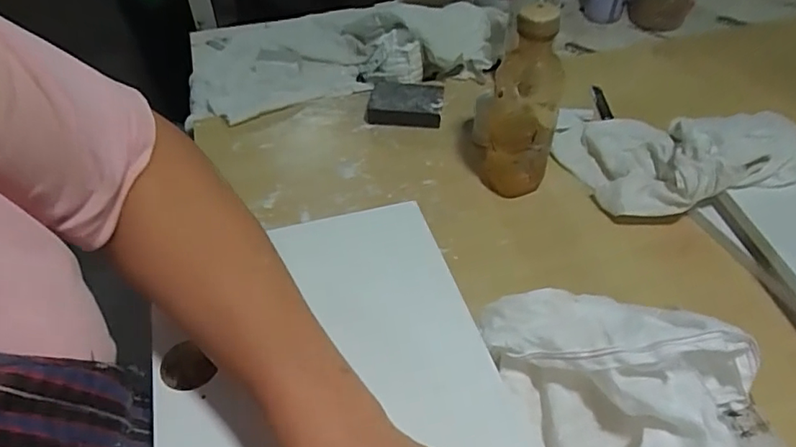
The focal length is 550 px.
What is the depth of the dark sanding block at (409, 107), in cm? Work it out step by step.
Edge pixels: (367, 101), (442, 106)
Actual span ≈ 10.2 cm
Apparent span = sqrt((442 - 367)^2 + (106 - 101)^2) = 75 px
Depth = focal length * actual span / apparent span = 550 * 10.2 / 75 = 74.8 cm
